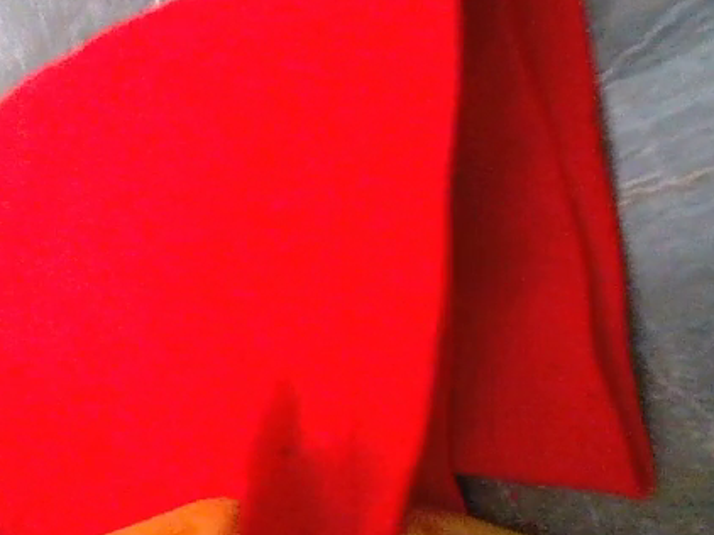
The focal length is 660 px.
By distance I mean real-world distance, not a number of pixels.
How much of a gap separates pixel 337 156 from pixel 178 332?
4.0 centimetres

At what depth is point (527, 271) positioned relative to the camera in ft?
0.229

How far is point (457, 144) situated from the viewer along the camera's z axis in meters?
0.071

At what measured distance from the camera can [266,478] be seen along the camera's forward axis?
0.093m

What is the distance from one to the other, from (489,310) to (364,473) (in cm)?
2.6

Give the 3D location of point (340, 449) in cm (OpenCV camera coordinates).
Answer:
(-0.2, 2.3, 8.4)

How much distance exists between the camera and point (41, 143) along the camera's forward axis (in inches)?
4.59

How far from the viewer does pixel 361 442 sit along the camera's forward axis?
8.2 cm

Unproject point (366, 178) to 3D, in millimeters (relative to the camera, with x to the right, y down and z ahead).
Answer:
(1, -10, 78)

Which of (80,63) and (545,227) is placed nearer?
(545,227)

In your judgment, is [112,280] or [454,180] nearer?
[454,180]

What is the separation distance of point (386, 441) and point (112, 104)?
6.8cm

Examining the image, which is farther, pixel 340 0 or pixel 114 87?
pixel 114 87

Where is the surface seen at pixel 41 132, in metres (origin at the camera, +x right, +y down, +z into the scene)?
(-0.057, -0.025, 0.116)

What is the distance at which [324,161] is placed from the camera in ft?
0.267

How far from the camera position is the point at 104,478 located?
0.382 ft

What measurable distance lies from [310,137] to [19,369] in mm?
87

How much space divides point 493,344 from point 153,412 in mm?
61

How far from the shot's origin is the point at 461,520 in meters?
0.083

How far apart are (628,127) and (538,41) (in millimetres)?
12

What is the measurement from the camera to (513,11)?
0.216 ft
